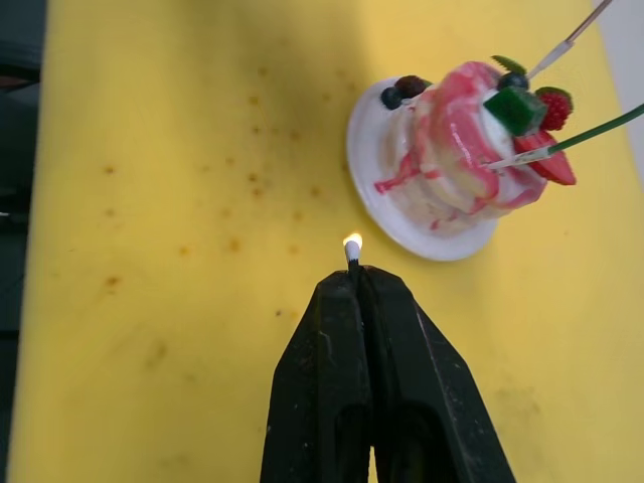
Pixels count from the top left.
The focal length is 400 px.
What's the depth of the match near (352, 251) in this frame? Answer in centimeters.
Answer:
The match near (352, 251) is at a depth of 11.1 cm.
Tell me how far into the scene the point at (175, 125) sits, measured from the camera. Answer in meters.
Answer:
The point at (175, 125) appears at a camera distance of 0.183 m.
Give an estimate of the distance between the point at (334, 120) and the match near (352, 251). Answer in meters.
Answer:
A straight line from the point at (334, 120) to the match near (352, 251) would be 0.140 m long.
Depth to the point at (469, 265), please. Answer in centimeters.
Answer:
Measured from the camera, the point at (469, 265) is 25.5 cm away.
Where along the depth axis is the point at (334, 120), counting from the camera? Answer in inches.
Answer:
Relative to the camera, the point at (334, 120) sits at a depth of 9.1 in.
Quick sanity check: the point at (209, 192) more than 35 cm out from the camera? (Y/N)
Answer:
N
